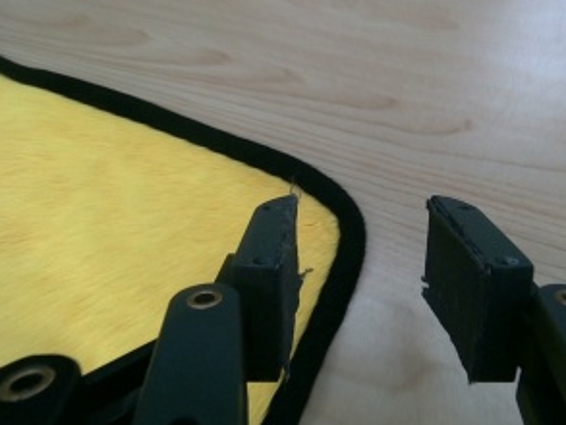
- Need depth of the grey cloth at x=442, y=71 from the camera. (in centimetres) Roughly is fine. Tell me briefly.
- I don't see any grey cloth in this image.
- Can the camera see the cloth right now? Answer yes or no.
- yes
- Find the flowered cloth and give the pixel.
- This photo doesn't show any flowered cloth.
